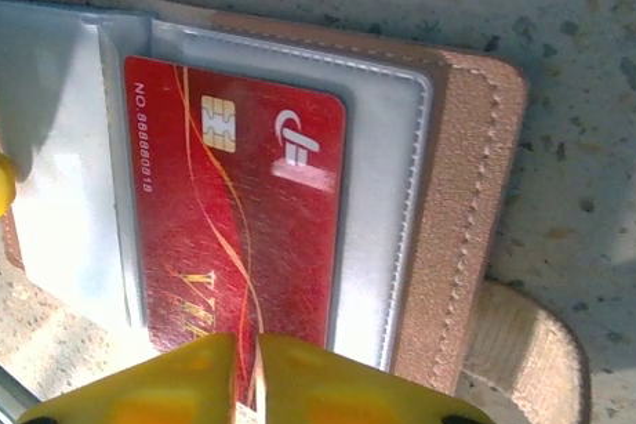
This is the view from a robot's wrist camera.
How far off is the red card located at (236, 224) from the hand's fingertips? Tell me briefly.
Approximately 0.031 meters.
